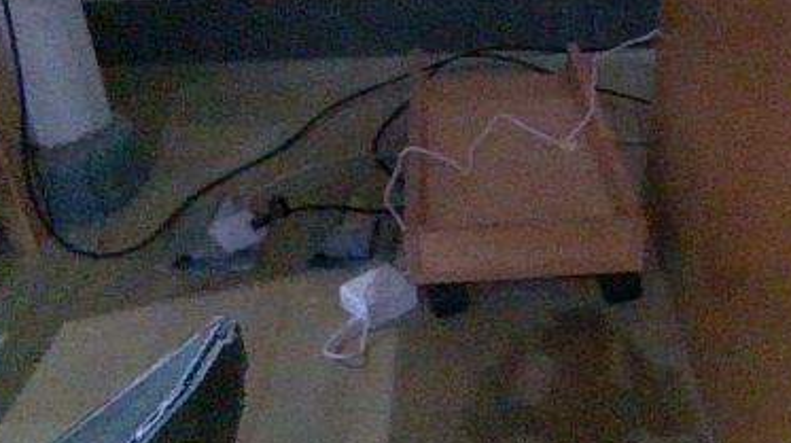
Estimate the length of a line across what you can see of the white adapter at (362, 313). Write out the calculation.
Actual span ≈ 5.9 cm
Endpoints: (340, 290), (378, 329)
Span in pixels = √((378 − 340)² + (329 − 290)²) = 54 px
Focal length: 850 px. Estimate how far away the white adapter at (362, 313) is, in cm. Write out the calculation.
Distance = focal length × actual span ÷ span in pixels = 850 × 5.9 ÷ 54 = 92.9 cm
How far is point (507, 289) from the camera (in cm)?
94.2
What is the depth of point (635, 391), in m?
0.815
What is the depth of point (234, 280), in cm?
96.2
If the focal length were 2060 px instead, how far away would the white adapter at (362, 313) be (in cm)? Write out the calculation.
Distance = focal length × actual span ÷ span in pixels = 2060 × 5.9 ÷ 54 = 225.1 cm
